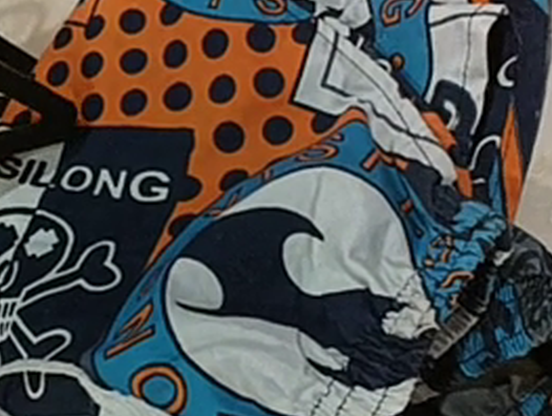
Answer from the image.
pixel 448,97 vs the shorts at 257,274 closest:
shorts at 257,274
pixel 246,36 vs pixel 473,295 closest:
pixel 473,295
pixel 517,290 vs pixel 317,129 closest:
pixel 517,290
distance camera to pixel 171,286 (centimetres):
23
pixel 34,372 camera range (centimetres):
23
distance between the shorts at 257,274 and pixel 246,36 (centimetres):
11
